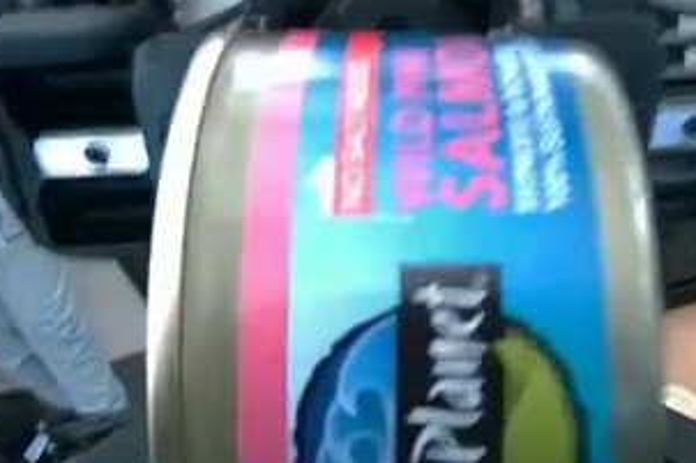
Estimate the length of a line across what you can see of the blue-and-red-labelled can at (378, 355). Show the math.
True size ≈ 4.7 cm
Endpoints: (151, 364), (660, 346)
Apparent size = sqrt((660 - 151)^2 + (364 - 346)^2) = 509 px
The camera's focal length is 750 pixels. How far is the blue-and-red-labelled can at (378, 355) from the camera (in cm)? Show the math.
Distance from the camera = focal length * true size / apparent size = 750 * 4.7 / 509 = 6.9 cm
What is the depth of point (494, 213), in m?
0.07
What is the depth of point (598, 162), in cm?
7.4
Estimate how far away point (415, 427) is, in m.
0.07
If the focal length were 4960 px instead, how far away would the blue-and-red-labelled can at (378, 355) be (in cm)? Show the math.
Distance from the camera = focal length * true size / apparent size = 4960 * 4.7 / 509 = 45.8 cm
